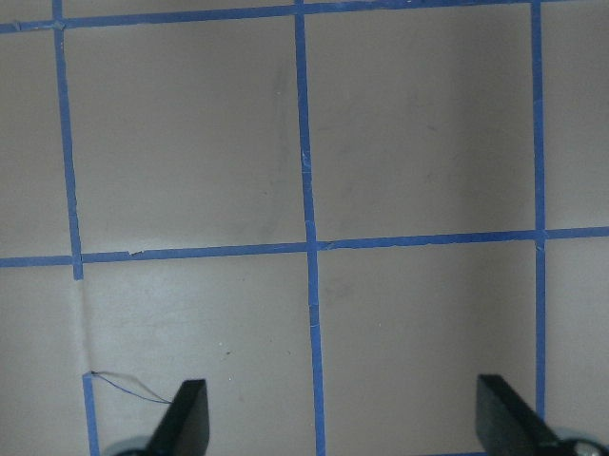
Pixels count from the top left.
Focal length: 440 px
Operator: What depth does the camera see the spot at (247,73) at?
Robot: Approximately 45.0 cm.
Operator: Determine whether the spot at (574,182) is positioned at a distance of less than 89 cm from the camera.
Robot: Yes.
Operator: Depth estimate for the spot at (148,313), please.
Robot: Approximately 47.1 cm.
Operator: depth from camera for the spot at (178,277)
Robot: Approximately 46.8 cm.
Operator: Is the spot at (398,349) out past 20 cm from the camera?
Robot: Yes.
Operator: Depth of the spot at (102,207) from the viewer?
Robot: Approximately 46.1 cm.
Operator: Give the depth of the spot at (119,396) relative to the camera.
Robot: Approximately 47.8 cm.
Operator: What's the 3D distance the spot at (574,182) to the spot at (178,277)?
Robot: Approximately 42.6 cm.
